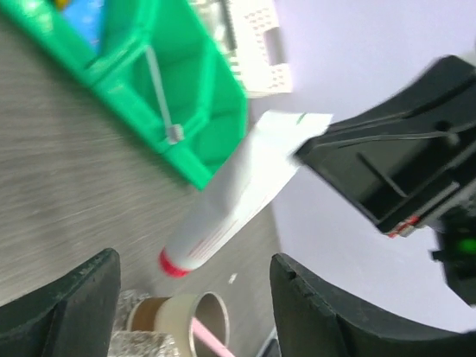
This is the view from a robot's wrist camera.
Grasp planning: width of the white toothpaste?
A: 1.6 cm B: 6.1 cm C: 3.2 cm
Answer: C
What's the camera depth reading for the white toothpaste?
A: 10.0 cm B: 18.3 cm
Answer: B
